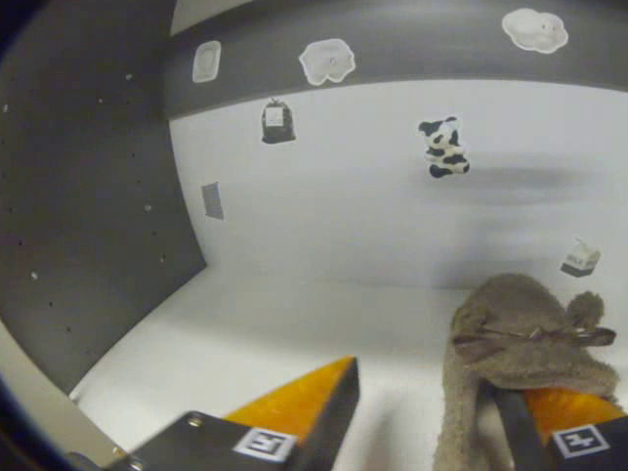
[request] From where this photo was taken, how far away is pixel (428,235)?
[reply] Roughly 25.0 centimetres
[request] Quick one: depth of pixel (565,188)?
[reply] Roughly 17.8 centimetres
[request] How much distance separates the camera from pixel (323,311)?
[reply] Roughly 28.0 centimetres
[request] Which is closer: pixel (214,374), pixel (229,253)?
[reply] Pixel (214,374)
